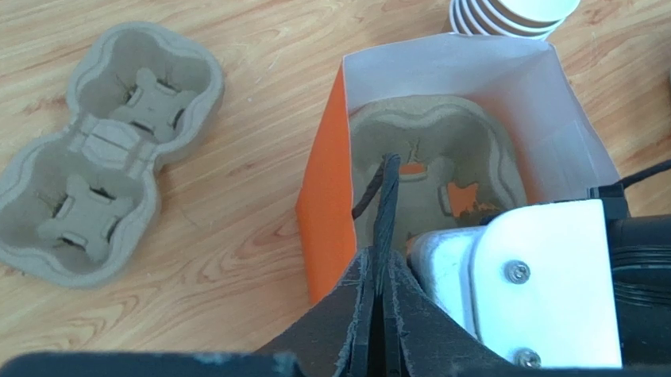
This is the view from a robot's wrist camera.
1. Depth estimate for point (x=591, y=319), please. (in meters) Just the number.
0.113
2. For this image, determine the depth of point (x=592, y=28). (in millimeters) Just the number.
596
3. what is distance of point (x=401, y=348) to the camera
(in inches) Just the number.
3.1
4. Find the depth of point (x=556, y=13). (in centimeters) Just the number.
39.4
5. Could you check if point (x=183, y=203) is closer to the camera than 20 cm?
no
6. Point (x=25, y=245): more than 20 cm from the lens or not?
yes
